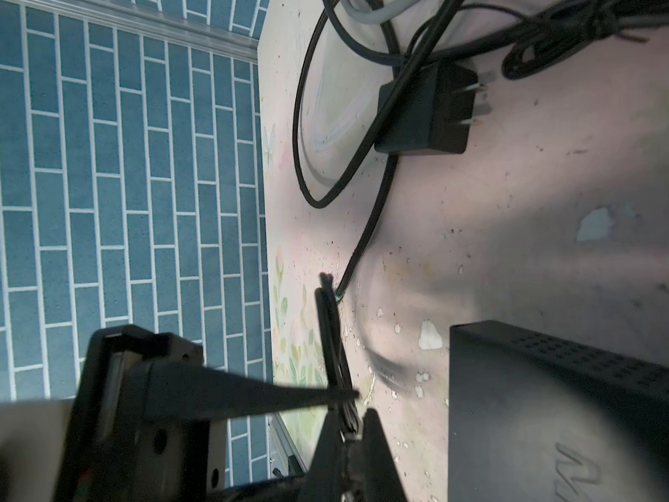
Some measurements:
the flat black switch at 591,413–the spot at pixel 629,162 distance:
2.9 inches
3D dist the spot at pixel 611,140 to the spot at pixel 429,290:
4.0 inches
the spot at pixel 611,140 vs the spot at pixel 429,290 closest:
the spot at pixel 611,140
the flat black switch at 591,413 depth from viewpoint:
2.9 inches
